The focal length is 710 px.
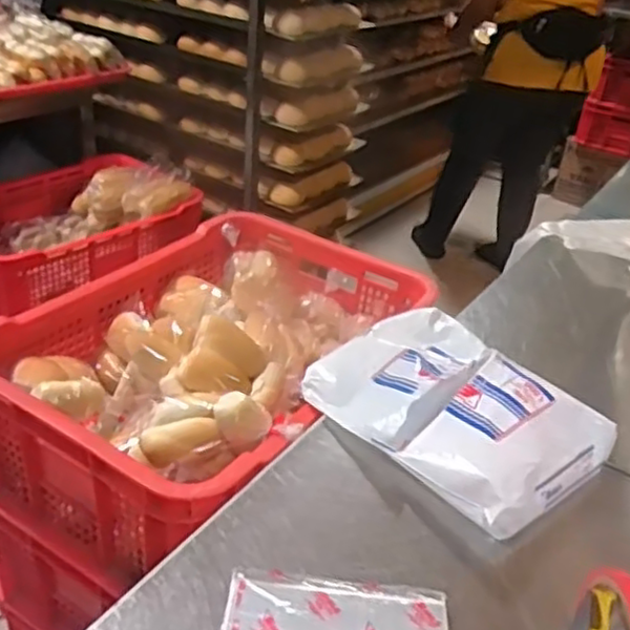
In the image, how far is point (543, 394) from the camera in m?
0.673

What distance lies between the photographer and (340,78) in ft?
5.531

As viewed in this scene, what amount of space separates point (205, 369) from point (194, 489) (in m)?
0.156

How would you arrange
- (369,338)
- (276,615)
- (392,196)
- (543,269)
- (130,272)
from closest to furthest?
(276,615), (369,338), (130,272), (543,269), (392,196)

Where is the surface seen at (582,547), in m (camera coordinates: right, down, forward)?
(0.220, 0.192, 0.594)

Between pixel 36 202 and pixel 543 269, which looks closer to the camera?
pixel 543 269

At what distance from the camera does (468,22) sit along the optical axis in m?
2.108

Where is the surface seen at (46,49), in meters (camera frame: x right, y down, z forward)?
(-0.553, -0.547, 1.443)

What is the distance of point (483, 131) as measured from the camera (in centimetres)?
224.3

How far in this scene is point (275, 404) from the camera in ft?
2.569

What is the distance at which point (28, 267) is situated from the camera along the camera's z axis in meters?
1.268

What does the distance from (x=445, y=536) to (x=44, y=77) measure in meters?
1.294

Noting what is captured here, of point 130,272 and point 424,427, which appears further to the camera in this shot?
point 130,272

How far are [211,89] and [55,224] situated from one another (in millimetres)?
481

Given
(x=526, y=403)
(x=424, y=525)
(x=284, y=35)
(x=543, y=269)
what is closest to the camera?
(x=424, y=525)

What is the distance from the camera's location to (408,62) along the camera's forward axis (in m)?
2.547

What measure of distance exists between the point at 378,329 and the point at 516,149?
1684 millimetres

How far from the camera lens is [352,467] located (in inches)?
25.29

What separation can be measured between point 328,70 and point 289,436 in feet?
3.924

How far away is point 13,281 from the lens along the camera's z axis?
126.9 centimetres

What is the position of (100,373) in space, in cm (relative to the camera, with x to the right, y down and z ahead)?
(-25.8, 7.0, 85.1)

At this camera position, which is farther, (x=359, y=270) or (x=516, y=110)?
(x=516, y=110)

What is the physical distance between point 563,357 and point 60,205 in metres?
1.214
